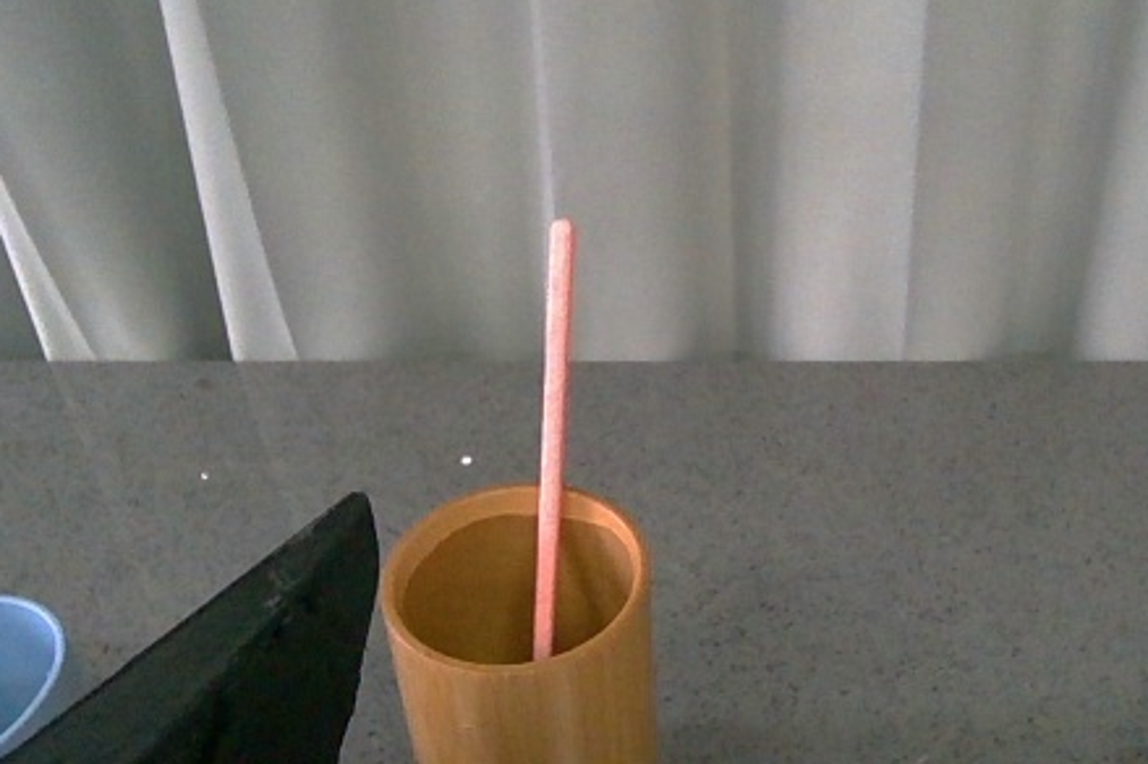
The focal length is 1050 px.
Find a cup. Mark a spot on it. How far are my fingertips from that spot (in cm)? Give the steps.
Where the fingertips would meet: at (781, 524), depth ≈ 10.0 cm
Cup: at (532, 749), depth ≈ 29.9 cm
Ahead = object depth - fingertip depth = 29.9 - 10.0 = 19.9 cm
Right of the fingertips ≈ -5.6 cm
Down from the fingertips ≈ 11.0 cm
Straight-line distance = √(ahead² + right² + down²) = √(19.9² + (-5.6)² + 11.0²) = 23.4 cm
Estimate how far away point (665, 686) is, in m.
0.435
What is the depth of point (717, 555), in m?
0.502
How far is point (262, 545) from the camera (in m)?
0.515
